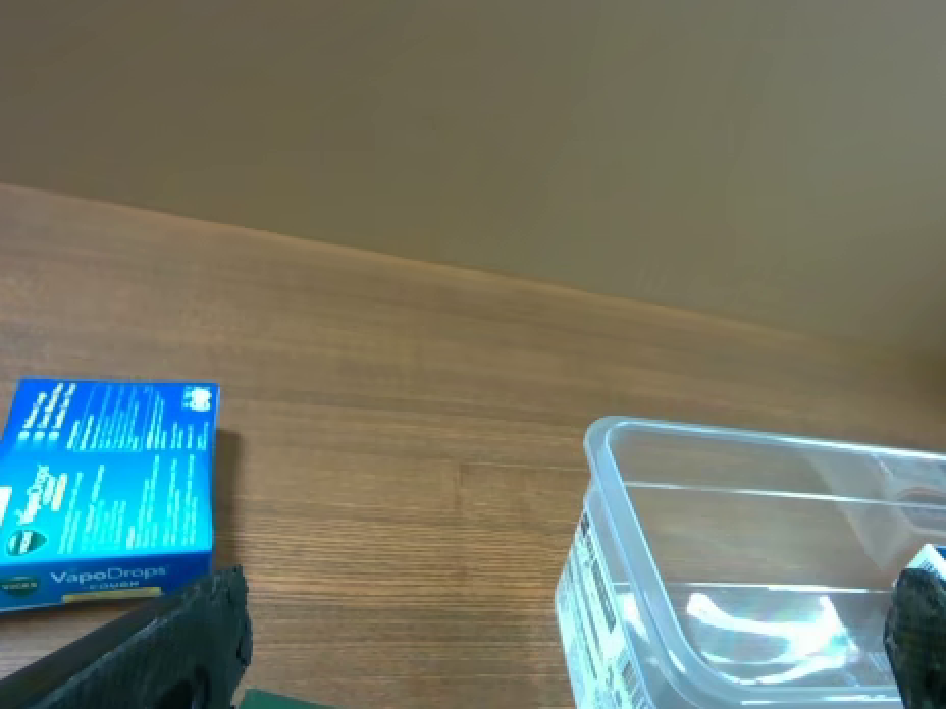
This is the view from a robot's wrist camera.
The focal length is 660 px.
Question: Going sideways, which direction moves the gripper away from the blue box at 88,520: right or left?
Answer: Right

Question: Judging by the photo, is the container at 755,530 left of the gripper fingertips or right of them?
Answer: Right

